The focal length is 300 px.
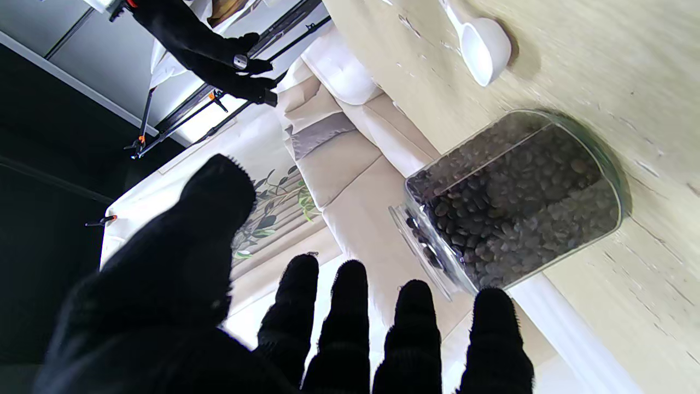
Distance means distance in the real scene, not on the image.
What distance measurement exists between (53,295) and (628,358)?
2.915 m

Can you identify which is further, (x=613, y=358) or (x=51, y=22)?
(x=51, y=22)

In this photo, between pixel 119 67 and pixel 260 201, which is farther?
pixel 119 67

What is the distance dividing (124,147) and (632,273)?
378.6 centimetres

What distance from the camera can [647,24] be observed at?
0.127 metres

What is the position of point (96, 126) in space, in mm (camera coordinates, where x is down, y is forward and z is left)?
(-738, 2847, 2330)

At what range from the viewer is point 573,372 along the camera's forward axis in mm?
420

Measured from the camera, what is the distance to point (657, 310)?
0.803 ft

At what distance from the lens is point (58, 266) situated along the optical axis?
2.152 metres

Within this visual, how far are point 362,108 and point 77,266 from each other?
8.560 feet

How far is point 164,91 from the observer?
2.556m

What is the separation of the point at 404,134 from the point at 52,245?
2734 mm

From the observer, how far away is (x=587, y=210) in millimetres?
192

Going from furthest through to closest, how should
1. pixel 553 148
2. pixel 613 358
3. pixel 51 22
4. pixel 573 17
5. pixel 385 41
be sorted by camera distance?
pixel 51 22 → pixel 385 41 → pixel 613 358 → pixel 553 148 → pixel 573 17

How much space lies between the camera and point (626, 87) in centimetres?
15.4

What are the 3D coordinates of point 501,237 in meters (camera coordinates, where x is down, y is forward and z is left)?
(0.023, 0.201, -0.110)

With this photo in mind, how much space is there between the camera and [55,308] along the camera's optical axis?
6.605 ft

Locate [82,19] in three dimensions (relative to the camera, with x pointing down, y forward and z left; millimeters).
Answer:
(-1386, 2221, 1938)

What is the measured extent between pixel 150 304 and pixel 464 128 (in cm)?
43.4

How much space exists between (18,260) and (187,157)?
5.709ft

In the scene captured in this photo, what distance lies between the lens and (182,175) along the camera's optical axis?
1216mm

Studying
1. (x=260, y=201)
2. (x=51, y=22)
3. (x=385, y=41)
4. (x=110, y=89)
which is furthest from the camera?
(x=110, y=89)
